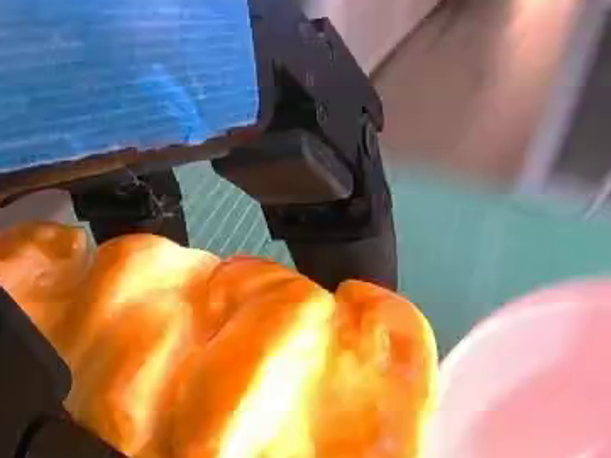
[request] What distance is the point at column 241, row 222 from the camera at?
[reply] That's 43.4cm.
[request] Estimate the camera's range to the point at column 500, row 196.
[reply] Approximately 48.2cm.
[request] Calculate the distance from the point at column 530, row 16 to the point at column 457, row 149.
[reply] I get 98.3cm.
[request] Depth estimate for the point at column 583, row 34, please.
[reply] I'd estimate 115.9cm.
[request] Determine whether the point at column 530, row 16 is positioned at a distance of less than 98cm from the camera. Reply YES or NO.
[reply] NO
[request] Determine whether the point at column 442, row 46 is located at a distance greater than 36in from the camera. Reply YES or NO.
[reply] YES
